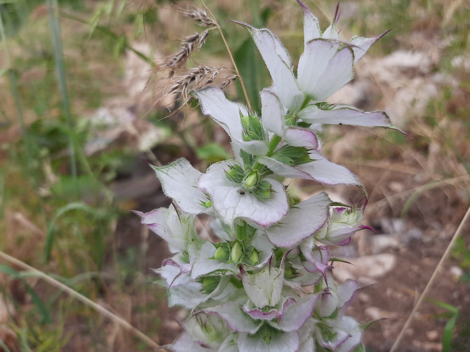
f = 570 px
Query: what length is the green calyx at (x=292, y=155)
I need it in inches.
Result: 0.4 inches.
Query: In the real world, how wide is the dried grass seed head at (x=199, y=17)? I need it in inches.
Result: 0.2 inches.
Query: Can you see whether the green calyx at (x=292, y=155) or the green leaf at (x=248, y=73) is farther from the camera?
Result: The green leaf.
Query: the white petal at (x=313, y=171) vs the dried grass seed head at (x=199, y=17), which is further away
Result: The dried grass seed head.
